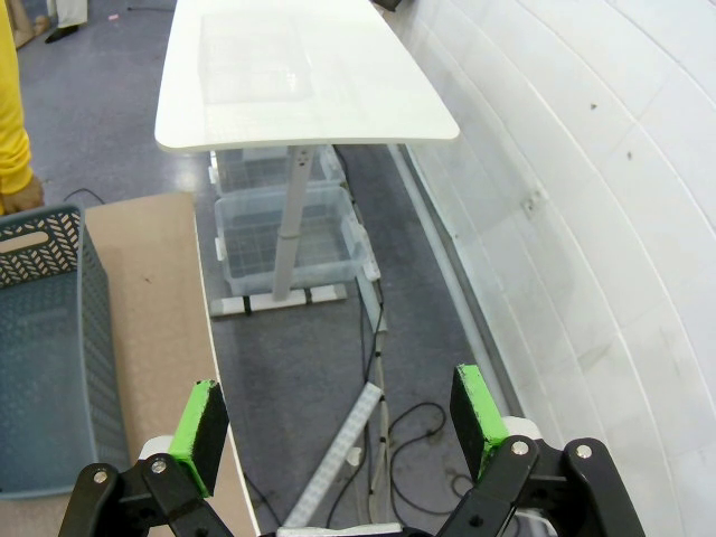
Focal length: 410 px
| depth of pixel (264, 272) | 142.6 centimeters |
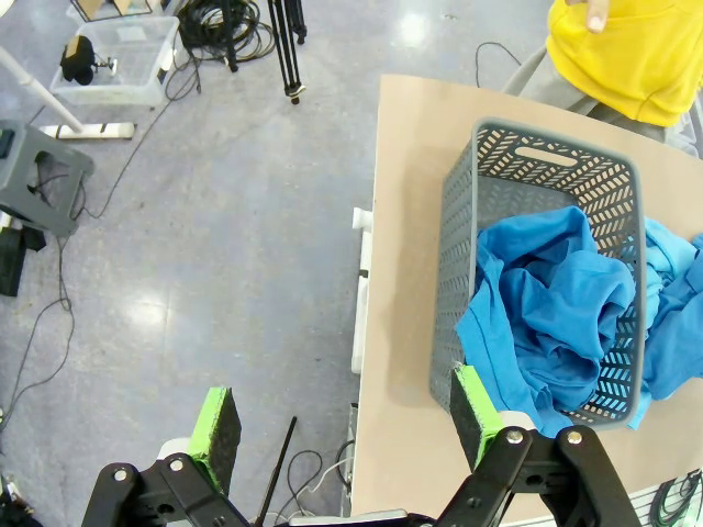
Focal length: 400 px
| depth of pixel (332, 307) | 132.0 centimeters |
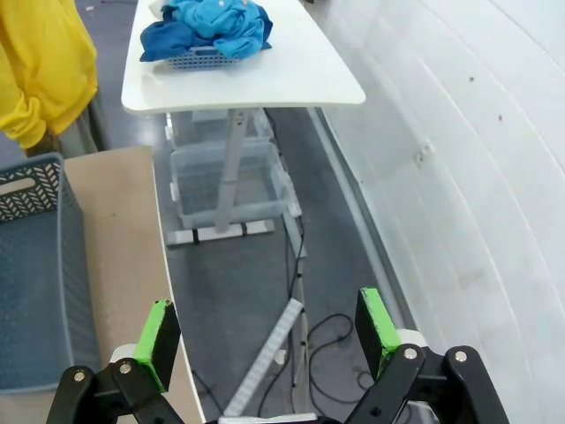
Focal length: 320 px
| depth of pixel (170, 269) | 132.9 centimeters |
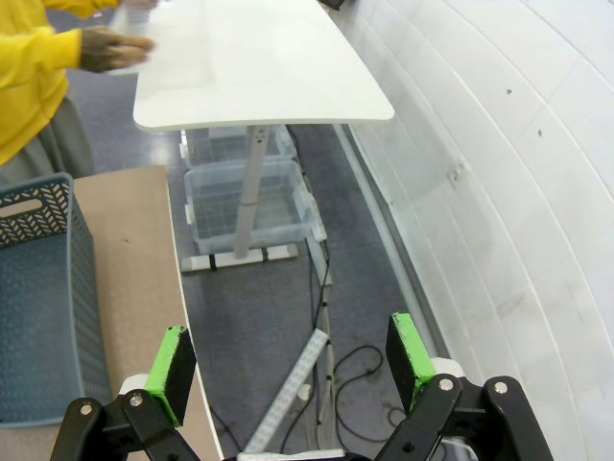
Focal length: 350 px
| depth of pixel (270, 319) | 137.3 centimeters |
